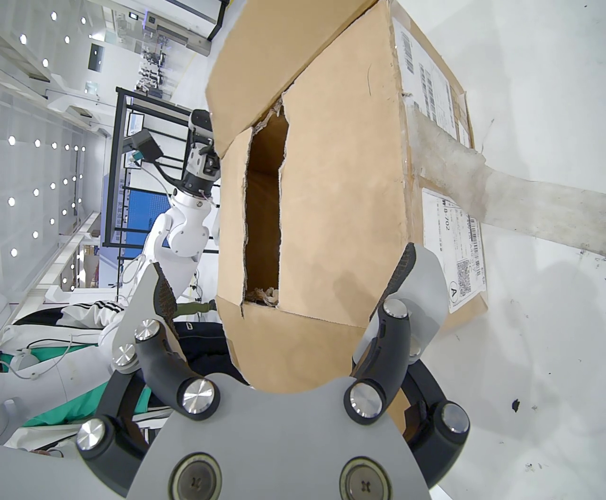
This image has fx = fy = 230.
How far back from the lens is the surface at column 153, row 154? 37.5 centimetres
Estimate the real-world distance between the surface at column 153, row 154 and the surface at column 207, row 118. 14.0 centimetres
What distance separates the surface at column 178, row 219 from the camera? 44.8 centimetres
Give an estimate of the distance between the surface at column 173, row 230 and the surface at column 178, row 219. 2.3 centimetres
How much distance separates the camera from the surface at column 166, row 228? 44.7 centimetres
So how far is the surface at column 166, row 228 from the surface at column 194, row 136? 18.7 centimetres
